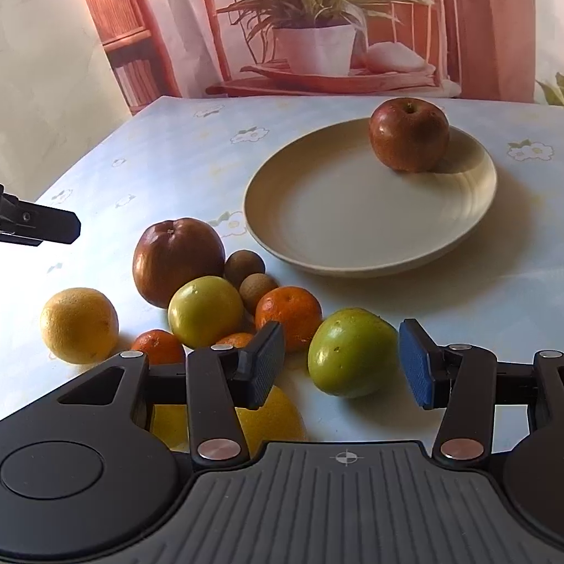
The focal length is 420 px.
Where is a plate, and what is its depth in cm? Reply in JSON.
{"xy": [322, 203], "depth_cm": 35.1}
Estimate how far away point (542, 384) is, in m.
0.076
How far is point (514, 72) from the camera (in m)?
0.541
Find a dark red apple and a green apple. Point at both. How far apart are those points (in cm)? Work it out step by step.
Dark red apple: pixel (408, 128), depth ≈ 32.6 cm
Green apple: pixel (353, 350), depth ≈ 19.2 cm
Difference in the image plane ≈ 14.7 cm
Depth difference = 32.6 − 19.2 = 13.4 cm
Total distance = √(difference in the image plane² + depth difference²) = √(14.7² + 13.4²) = 19.9 cm
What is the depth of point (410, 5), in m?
0.521
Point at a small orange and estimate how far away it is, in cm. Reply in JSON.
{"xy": [294, 308], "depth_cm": 23.4}
